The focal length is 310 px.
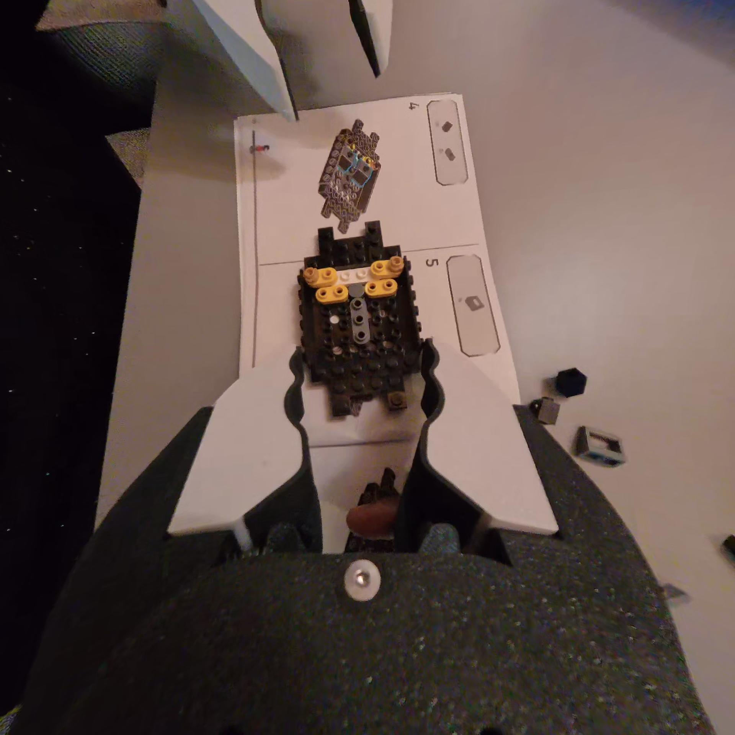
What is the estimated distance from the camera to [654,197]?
160 mm

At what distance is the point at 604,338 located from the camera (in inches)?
5.86

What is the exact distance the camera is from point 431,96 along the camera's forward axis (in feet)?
0.58

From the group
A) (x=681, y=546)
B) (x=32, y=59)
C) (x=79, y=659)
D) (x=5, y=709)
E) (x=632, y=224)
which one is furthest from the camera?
(x=32, y=59)

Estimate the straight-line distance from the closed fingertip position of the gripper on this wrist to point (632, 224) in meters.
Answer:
0.15

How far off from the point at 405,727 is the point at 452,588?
0.055ft

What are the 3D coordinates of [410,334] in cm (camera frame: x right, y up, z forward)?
(2.1, 1.6, 14.7)

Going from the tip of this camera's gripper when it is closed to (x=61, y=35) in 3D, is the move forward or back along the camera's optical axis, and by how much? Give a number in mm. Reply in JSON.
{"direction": "forward", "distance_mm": 73}

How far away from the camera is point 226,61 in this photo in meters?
0.18

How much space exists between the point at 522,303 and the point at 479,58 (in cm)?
15.1

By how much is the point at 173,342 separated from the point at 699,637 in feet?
0.87

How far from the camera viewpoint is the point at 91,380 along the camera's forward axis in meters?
0.16

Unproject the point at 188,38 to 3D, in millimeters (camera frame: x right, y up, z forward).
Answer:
(-110, 202, 190)

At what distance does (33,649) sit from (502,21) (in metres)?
0.43

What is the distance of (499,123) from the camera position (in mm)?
171

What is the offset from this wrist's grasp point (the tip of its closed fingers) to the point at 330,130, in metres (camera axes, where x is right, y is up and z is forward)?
(-0.020, 0.124, 0.031)

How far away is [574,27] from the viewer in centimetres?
18.0

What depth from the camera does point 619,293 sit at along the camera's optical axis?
0.15 m

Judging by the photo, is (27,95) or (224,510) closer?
(224,510)

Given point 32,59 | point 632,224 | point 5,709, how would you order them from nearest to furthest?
point 632,224
point 5,709
point 32,59

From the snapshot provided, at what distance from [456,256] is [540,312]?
0.05m

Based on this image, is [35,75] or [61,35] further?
[61,35]

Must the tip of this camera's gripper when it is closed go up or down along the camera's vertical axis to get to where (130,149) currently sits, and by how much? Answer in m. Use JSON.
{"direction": "up", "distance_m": 0.131}

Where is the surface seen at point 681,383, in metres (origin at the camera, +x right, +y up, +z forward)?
(0.146, -0.007, 0.144)

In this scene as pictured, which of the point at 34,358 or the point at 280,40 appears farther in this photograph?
the point at 280,40

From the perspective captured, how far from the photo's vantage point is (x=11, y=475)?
14.3 cm

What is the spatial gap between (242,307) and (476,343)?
11.9 cm
